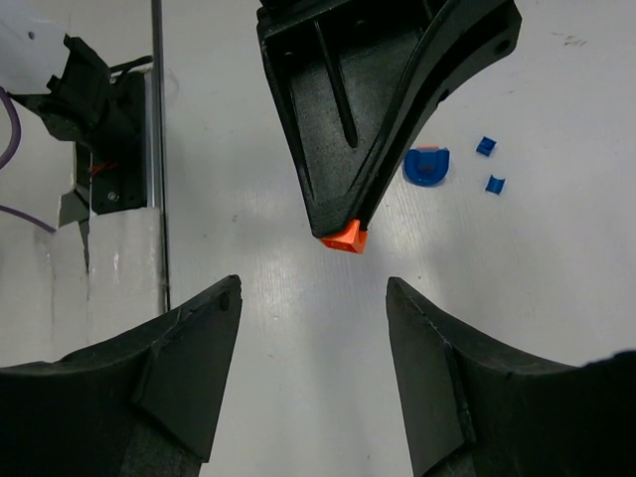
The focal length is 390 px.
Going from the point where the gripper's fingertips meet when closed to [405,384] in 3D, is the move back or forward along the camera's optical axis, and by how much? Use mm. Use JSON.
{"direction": "back", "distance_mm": 39}

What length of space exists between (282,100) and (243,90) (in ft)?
1.303

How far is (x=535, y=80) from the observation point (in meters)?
0.460

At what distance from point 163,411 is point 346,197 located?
0.298 feet

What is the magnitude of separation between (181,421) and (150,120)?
503 millimetres

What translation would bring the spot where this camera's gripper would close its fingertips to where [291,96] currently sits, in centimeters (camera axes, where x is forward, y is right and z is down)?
(0.6, -0.8, -7.4)

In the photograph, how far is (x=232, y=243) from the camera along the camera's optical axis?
0.456 meters

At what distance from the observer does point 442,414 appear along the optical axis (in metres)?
0.075

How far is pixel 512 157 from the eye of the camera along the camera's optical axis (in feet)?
1.439

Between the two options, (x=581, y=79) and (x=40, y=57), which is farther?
(x=581, y=79)

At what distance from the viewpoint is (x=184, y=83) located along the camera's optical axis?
528 millimetres

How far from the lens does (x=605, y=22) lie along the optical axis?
0.468 meters

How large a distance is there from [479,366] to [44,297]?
561 mm

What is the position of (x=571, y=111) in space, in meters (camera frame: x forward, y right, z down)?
(0.444, 0.283, -0.143)

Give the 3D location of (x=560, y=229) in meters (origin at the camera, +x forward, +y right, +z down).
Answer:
(0.410, 0.249, -0.008)

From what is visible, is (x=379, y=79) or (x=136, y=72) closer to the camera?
(x=379, y=79)

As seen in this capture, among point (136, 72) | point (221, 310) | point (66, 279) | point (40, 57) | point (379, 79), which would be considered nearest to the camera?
point (221, 310)

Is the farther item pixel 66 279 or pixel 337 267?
pixel 66 279

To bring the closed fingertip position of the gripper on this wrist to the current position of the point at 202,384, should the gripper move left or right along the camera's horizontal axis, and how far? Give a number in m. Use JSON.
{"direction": "left", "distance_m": 0.028}

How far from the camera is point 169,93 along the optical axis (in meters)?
0.527

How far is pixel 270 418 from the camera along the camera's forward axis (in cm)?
39.9

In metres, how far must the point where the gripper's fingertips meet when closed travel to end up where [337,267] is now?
0.283

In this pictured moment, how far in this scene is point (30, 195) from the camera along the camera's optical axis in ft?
1.718

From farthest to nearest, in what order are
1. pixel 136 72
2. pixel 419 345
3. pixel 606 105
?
1. pixel 136 72
2. pixel 606 105
3. pixel 419 345

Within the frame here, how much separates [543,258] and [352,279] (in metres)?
0.200

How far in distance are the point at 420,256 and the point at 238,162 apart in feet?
0.813

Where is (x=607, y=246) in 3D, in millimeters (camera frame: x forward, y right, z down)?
(399, 291, 11)
